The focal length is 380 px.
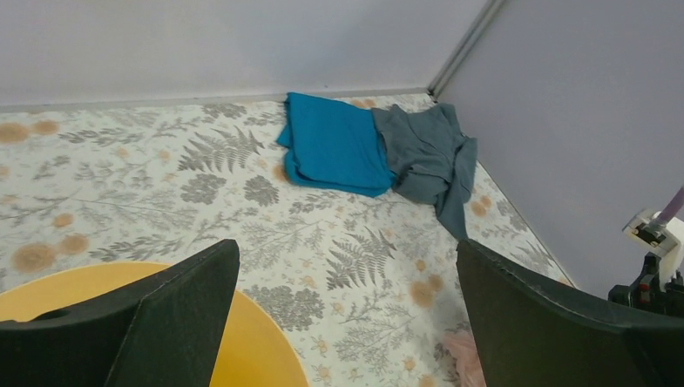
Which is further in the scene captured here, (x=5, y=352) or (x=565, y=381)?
(x=565, y=381)

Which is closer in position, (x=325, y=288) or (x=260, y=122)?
(x=325, y=288)

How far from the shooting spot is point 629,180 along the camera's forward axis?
2.372 feet

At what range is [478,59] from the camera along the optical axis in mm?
939

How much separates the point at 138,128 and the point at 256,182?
0.205 m

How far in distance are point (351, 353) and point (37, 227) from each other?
17.11 inches

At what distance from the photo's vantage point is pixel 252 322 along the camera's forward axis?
0.266 m

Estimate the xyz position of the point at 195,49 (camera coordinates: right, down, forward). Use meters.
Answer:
(-0.241, -0.238, 0.624)

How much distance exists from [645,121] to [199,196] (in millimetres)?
812

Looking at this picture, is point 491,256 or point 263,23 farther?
point 263,23

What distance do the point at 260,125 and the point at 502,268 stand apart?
65.8 cm

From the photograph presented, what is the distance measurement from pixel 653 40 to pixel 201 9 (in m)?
0.780

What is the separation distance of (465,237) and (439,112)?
35.6cm

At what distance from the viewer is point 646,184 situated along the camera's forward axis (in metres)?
0.701

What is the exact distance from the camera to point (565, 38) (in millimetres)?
769

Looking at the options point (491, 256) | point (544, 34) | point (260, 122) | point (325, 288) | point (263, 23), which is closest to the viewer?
point (491, 256)

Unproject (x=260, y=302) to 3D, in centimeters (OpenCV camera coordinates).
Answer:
(-11.2, 15.1, 51.7)

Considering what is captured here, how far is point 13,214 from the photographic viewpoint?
1.551 feet

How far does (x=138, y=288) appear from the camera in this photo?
0.094 meters

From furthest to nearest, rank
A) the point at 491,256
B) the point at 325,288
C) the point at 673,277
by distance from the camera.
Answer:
1. the point at 325,288
2. the point at 673,277
3. the point at 491,256

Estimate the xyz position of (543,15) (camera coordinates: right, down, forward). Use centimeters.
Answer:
(43.8, -38.7, 79.4)

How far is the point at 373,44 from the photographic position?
80.9 cm

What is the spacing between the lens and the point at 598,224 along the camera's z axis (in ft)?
2.575
